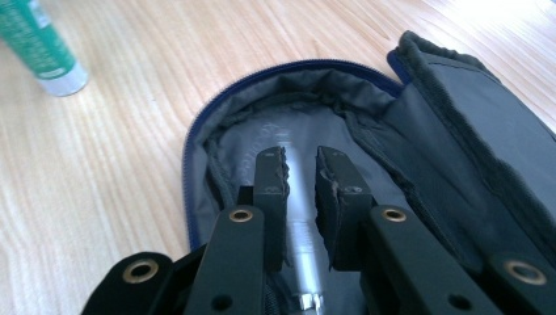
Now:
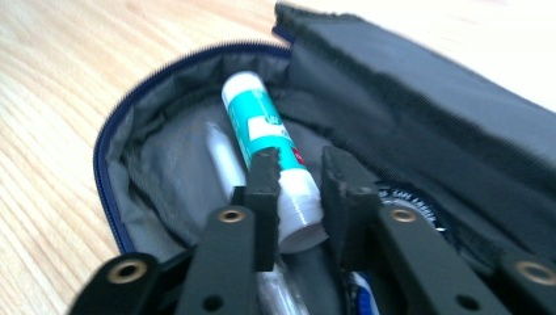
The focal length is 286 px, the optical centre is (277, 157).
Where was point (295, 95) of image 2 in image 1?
[386, 130]
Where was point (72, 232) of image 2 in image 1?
[140, 190]
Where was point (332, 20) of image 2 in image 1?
[451, 60]
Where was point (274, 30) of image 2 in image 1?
[391, 58]
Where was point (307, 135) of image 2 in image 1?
[381, 177]
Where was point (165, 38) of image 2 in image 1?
[269, 16]
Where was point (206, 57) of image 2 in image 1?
[317, 66]
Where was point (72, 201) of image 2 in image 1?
[146, 159]
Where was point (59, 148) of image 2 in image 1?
[146, 101]
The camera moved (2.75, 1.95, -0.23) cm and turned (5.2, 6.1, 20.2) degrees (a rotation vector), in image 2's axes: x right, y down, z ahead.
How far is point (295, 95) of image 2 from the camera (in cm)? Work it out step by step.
Same point in image 1: (386, 130)
Lens distortion: small
Corrected for the turn = (386, 130) rotated by (-5.2, -6.1, -20.2) degrees = (341, 127)
Disparity in x = 341 − 295 = 46 px
Pixels from centre = 341 − 277 = 64 px
Depth = (focal length × move right − pixels from centre × move ahead) ÷ disparity = (286 × 2.75 − 64 × (-0.23)) ÷ 46 = (786.5 − (-14.72)) ÷ 46 = 801.22 ÷ 46 = 17.4 cm
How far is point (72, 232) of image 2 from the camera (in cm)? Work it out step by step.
Same point in image 1: (140, 190)
Lens distortion: small
Corrected for the turn = (140, 190) rotated by (-5.2, -6.1, -20.2) degrees = (124, 274)
Disparity in x = 124 − 72 = 52 px
Pixels from centre = 124 − 277 = -153 px
Depth = (focal length × move right − pixels from centre × move ahead) ÷ disparity = (286 × 2.75 − (-153) × (-0.23)) ÷ 52 = (786.5 − 35.19) ÷ 52 = 751.31 ÷ 52 = 14.4 cm
